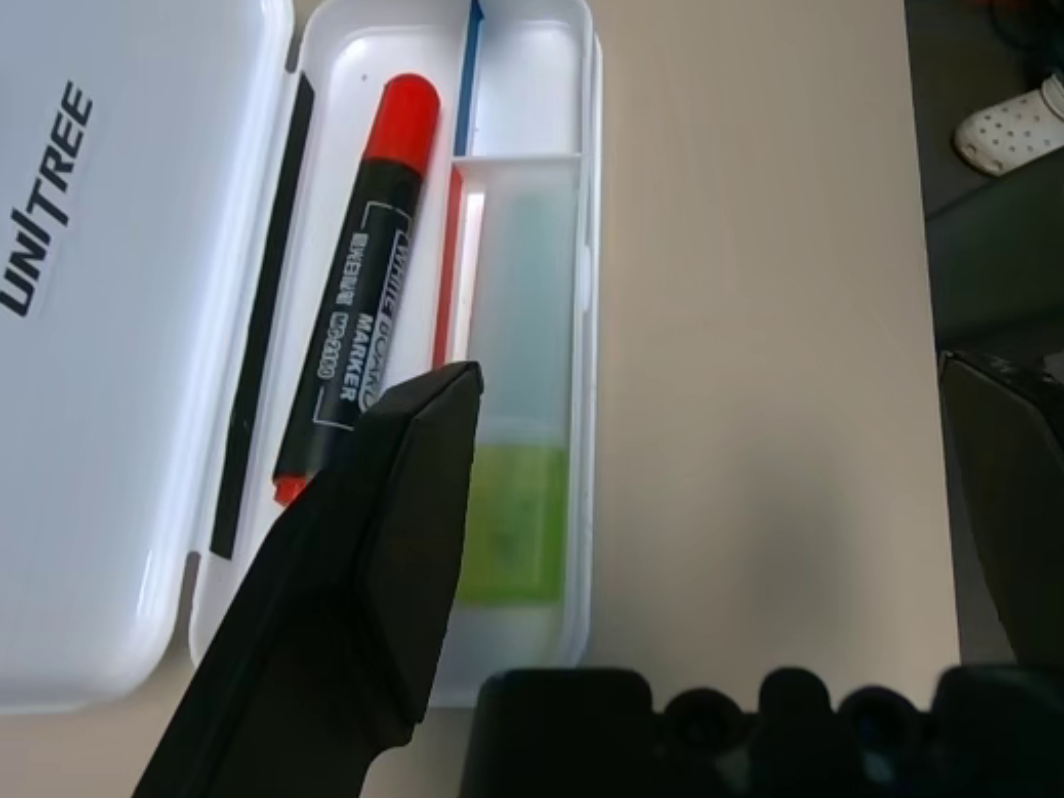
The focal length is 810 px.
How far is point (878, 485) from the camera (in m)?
0.20
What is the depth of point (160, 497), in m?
0.18
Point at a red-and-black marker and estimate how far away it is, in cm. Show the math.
Pixel: (370, 265)
Opposite edges: (326, 283), (397, 303)
Size in the image = sqrt((397 - 326)**2 + (303 - 283)**2) = 74 px
Actual size ~ 1.8 cm
Depth = focal length * actual size / size in the image = 810 * 1.8 / 74 = 19.7 cm
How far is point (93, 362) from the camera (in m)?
0.17
